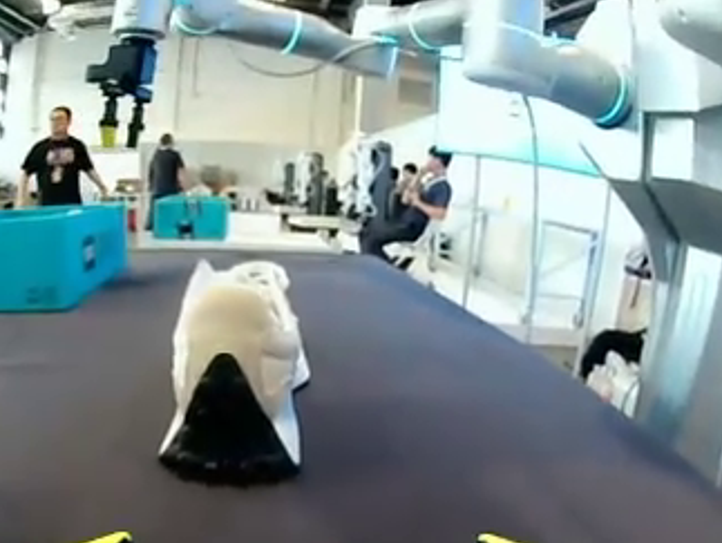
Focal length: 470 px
Can you tell how far the spot at (x=307, y=378) is from the camera?
A) 0.286 meters
B) 0.441 meters
B

What's the distance from my viewpoint to the spot at (x=244, y=383)?
A) 0.128 meters
B) 0.063 meters
C) 0.031 meters
D) 0.261 meters
D

What's the camera's distance to the spot at (x=472, y=405)?
A) 0.214 meters
B) 0.426 meters
B

When you look at this photo, can you tell me which of the two, the spot at (x=586, y=231) or the spot at (x=258, y=401), is positioned farther away from the camera that took it?
A) the spot at (x=586, y=231)
B) the spot at (x=258, y=401)
A

How far into the scene is the spot at (x=519, y=101), counting from the camera?
A) 3.716 meters
B) 1.997 meters
C) 6.914 meters
B

